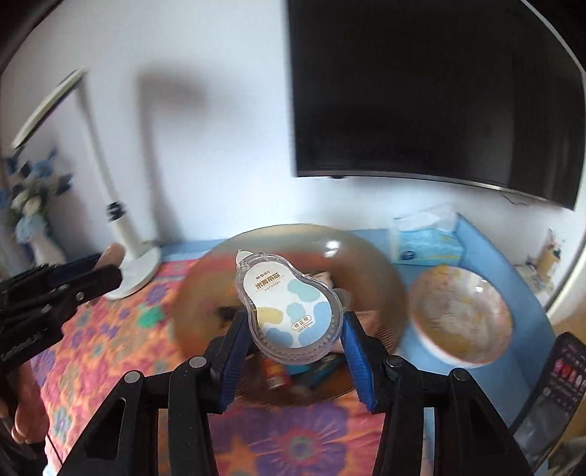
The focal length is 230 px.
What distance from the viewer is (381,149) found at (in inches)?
11.23

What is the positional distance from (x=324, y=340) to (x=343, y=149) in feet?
0.839

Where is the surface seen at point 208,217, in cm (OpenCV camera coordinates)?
(-17.1, -4.5, 45.1)

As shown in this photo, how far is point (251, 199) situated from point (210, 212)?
9.2 cm

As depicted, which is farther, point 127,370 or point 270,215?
point 270,215

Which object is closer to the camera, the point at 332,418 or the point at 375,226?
the point at 332,418

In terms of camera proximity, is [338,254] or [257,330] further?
[338,254]

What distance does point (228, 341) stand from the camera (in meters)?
0.083

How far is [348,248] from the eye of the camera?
32.7cm

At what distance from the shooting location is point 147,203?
426 mm

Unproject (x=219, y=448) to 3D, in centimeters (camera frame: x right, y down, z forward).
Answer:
(-7.4, 20.6, 14.9)

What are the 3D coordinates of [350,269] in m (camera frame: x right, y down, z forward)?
(0.081, 0.044, 0.319)

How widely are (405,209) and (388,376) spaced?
0.433 m

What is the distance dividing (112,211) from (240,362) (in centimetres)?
42.3

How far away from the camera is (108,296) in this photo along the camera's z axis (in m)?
0.324

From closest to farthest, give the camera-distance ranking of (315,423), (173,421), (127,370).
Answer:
(173,421) → (315,423) → (127,370)

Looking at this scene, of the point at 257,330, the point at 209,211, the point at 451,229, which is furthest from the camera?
the point at 209,211

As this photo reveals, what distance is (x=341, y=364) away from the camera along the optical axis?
8.19 inches

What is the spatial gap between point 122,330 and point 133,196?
0.946ft

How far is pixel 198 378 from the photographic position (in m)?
0.062

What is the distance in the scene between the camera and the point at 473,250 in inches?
12.74

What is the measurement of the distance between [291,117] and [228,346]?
0.269 metres

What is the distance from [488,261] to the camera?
0.939ft
